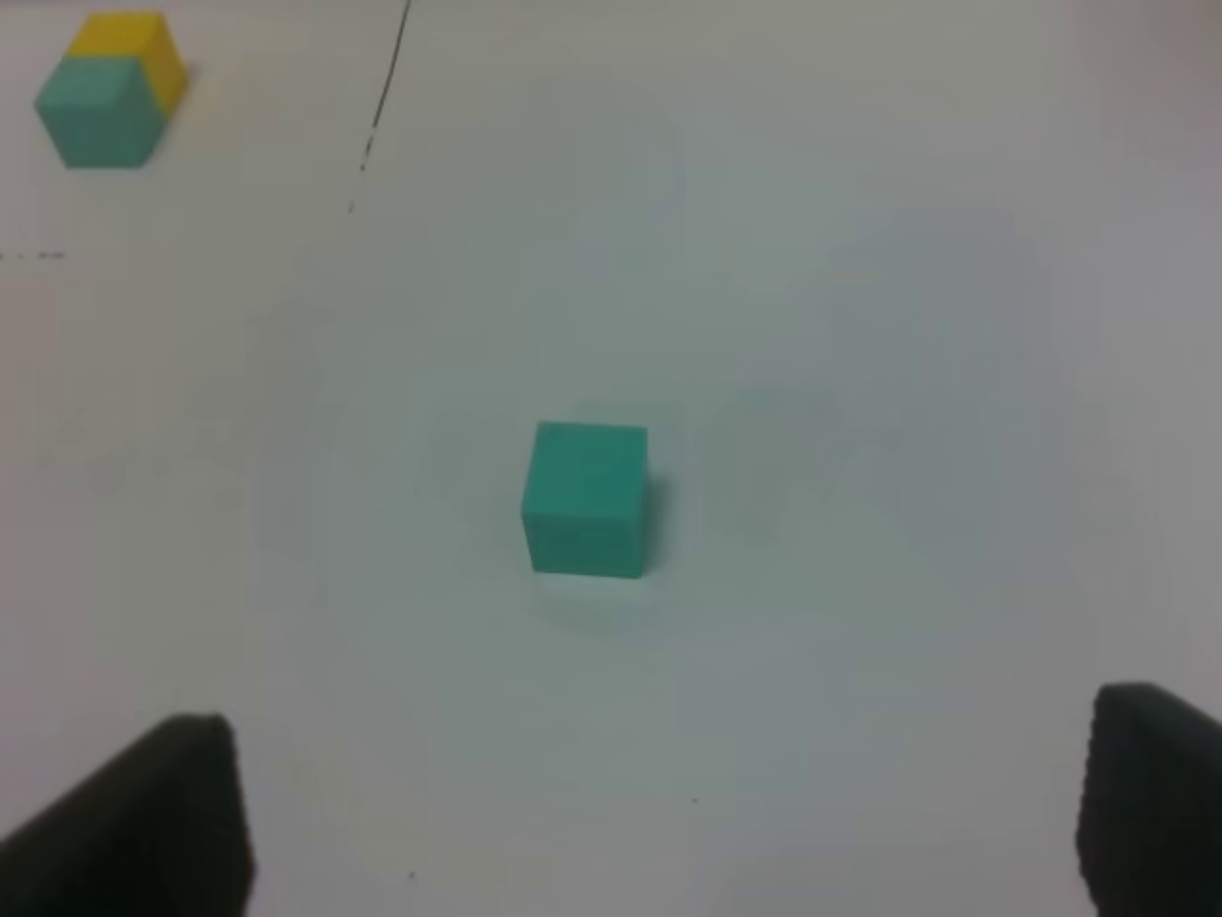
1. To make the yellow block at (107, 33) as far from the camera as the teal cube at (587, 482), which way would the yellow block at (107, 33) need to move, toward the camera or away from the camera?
toward the camera
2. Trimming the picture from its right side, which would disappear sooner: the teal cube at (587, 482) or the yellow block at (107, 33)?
the teal cube
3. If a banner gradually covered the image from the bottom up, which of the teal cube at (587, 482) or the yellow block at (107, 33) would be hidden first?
the teal cube
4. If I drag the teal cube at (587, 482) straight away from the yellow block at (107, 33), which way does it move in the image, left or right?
right
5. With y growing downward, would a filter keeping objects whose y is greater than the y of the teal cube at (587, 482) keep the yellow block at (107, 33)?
no
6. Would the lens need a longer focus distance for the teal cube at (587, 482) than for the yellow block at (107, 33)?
no
